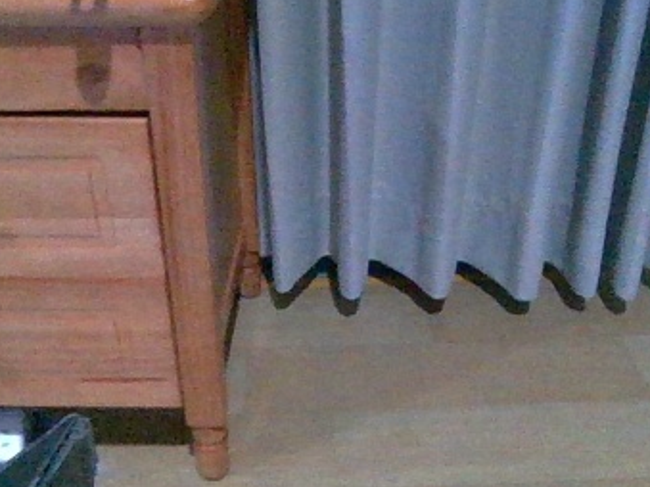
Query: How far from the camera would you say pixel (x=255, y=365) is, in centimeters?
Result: I'd say 100.5 cm.
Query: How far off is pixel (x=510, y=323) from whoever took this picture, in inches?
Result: 42.7 in from the camera.
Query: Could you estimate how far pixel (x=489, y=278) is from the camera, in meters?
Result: Maybe 1.111 m.
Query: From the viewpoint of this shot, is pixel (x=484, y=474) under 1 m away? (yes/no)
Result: yes
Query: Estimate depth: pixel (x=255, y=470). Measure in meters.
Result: Approximately 0.833 m.
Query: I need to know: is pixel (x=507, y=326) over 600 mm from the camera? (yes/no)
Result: yes
